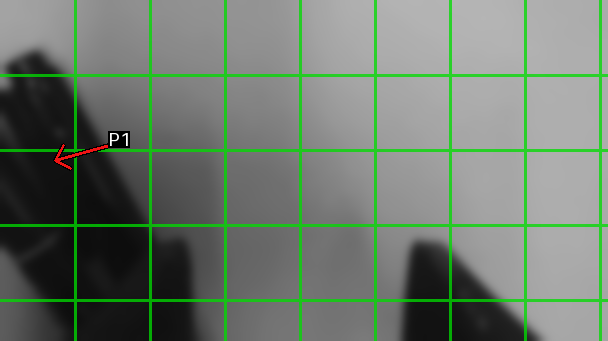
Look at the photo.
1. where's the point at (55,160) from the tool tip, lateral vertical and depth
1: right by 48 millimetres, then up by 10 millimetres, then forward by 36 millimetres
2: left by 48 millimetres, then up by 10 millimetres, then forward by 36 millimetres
2: left by 48 millimetres, then up by 10 millimetres, then forward by 36 millimetres
